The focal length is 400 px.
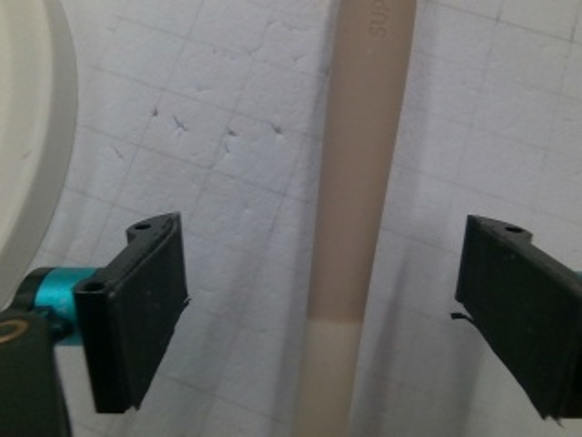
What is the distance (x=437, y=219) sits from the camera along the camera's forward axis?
0.117 metres

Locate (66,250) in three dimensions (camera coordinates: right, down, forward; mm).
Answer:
(-66, 9, 114)

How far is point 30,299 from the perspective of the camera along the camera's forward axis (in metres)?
0.065

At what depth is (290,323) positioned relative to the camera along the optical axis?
11.1cm

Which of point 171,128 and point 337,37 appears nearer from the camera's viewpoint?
point 337,37

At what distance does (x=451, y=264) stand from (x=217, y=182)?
73 mm

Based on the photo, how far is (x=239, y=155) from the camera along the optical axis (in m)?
0.120

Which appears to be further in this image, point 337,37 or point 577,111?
point 577,111

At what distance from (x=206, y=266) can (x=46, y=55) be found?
7.9 centimetres

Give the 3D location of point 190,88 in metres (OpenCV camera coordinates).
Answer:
(-0.032, -0.041, 0.125)

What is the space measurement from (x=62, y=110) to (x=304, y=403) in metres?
0.107

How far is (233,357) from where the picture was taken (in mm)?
109

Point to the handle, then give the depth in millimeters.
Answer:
[353, 182], 90 millimeters

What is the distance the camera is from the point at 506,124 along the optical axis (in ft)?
0.404

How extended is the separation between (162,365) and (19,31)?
108mm

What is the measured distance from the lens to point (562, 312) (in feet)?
0.210

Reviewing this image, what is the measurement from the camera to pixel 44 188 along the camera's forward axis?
0.367 ft
